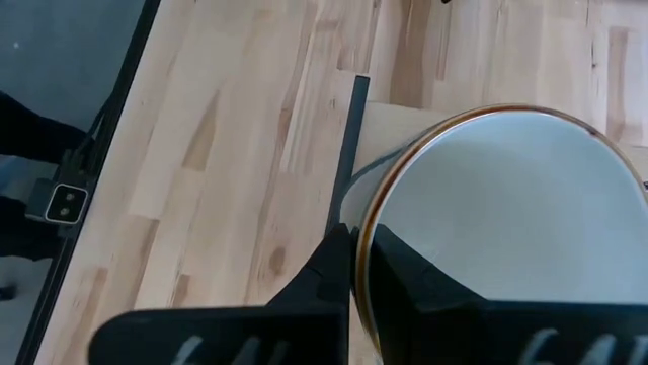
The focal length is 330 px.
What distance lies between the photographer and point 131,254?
395mm

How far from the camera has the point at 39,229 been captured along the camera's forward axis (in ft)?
3.151

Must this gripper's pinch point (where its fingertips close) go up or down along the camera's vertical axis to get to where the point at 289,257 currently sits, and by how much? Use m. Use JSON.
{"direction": "down", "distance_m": 0.068}

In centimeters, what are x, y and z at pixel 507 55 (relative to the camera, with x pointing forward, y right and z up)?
(43.9, 23.9, 17.3)

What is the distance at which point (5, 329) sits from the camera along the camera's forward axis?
3.674 ft

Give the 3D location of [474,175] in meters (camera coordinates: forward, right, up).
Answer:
(0.125, 0.055, 0.003)

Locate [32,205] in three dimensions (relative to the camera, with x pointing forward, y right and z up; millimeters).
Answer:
(355, -324, -23)

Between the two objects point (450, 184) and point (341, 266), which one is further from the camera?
point (450, 184)

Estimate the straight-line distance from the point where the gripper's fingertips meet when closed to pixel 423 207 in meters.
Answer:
0.033

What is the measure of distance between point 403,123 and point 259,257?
234mm

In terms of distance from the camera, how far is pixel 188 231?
0.399m

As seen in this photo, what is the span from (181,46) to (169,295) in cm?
33.1

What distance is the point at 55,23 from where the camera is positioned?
1.422m

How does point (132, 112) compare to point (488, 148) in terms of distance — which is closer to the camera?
point (488, 148)

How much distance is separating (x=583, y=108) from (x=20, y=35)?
2020 millimetres

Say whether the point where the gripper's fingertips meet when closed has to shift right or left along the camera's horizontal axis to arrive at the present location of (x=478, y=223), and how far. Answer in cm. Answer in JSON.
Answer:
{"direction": "right", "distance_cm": 4.8}

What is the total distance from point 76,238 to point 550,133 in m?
0.491

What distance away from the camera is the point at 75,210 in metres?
0.386

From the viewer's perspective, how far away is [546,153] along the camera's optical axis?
0.116m

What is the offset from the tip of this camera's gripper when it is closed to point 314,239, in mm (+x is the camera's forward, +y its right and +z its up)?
(285, -29, -48)

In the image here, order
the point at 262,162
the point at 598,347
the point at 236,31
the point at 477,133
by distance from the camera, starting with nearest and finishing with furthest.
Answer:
the point at 598,347 < the point at 477,133 < the point at 262,162 < the point at 236,31

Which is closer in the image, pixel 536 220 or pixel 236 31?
pixel 536 220

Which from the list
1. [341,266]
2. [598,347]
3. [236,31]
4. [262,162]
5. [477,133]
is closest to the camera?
[598,347]

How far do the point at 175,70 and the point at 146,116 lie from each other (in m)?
0.074

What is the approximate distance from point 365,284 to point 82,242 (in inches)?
17.39

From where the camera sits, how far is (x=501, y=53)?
440 millimetres

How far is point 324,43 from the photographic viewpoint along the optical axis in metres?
0.450
